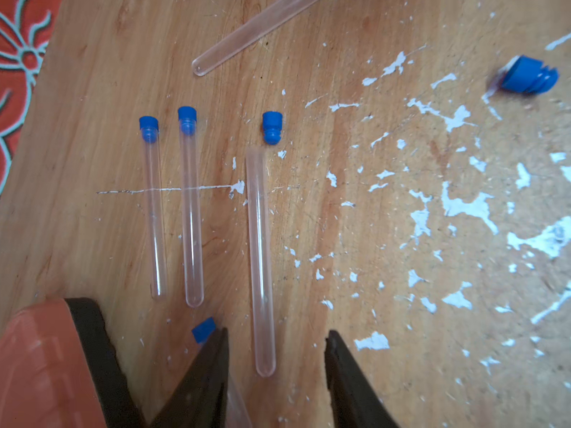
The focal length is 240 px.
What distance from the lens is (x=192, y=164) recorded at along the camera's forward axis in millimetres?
215

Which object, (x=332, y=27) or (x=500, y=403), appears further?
(x=332, y=27)

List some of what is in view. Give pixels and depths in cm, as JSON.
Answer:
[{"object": "open tube", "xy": [259, 259], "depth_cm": 18.1}, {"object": "small blue plug-shaped loose stopper", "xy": [272, 127], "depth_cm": 18.2}]

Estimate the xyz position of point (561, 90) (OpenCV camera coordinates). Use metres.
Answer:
(0.157, -0.066, 0.138)

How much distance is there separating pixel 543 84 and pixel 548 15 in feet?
0.162

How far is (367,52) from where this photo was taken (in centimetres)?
17.7

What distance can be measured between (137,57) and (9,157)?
26.7 centimetres

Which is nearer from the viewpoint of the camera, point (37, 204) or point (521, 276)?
point (521, 276)

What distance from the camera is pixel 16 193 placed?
30.5 cm

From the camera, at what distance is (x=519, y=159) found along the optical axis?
0.140 metres

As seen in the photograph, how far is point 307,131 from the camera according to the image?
18.3cm

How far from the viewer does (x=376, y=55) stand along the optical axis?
0.174 metres

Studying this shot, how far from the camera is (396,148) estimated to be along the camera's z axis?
0.529 feet

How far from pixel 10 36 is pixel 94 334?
42.1cm

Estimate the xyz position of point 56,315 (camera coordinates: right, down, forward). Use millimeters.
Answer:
(-181, 75, 186)

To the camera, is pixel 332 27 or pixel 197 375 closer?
pixel 197 375

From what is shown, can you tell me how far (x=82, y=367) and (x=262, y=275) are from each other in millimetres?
150

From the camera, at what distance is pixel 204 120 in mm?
218
